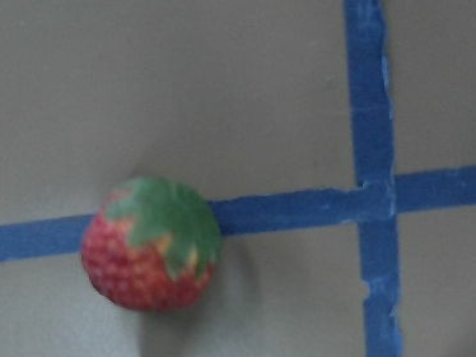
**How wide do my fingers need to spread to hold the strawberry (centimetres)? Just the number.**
3.2

